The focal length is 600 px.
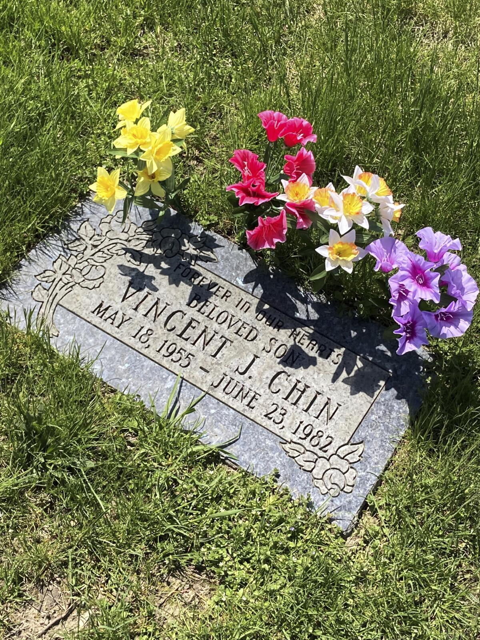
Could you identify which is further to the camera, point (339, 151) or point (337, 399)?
point (339, 151)

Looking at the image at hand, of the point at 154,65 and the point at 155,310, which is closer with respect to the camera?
the point at 155,310

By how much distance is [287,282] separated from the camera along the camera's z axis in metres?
2.41

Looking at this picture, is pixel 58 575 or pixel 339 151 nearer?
pixel 58 575

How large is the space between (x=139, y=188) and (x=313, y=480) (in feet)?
4.07

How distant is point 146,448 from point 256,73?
6.34ft

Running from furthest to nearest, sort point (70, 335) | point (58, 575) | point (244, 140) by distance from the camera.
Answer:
point (244, 140), point (70, 335), point (58, 575)

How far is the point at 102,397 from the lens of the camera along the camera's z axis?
7.28 feet

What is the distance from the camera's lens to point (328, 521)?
6.56 ft

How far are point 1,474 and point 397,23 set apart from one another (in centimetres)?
282

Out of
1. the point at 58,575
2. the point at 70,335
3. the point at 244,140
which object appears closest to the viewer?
the point at 58,575

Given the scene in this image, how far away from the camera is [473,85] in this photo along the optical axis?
9.54 ft

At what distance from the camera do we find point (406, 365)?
7.38 ft

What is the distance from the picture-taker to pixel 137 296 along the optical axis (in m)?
2.37

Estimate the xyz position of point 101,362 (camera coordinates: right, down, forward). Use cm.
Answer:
(-52, 16, 224)

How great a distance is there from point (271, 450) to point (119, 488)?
536 mm

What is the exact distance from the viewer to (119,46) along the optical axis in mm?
3076

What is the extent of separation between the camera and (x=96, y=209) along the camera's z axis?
2590mm

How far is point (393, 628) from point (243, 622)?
0.46 meters

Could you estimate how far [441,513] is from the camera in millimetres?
2021

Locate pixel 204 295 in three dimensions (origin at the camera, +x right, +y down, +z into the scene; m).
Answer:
(-0.14, -0.10, 2.37)

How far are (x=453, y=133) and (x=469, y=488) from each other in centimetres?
156

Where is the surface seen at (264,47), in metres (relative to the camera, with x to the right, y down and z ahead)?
(0.12, -1.38, 3.05)
